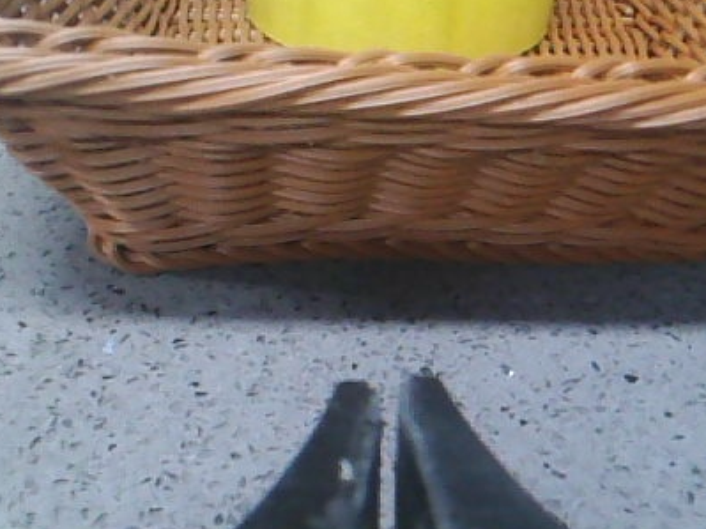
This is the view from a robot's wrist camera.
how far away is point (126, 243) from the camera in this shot around 7.6 inches
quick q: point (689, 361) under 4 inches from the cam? no
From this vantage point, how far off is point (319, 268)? around 8.3 inches
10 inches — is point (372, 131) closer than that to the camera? yes
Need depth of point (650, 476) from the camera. around 6.5 inches
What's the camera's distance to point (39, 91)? around 5.8 inches
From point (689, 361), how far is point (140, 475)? around 4.6 inches
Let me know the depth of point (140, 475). around 6.4 inches
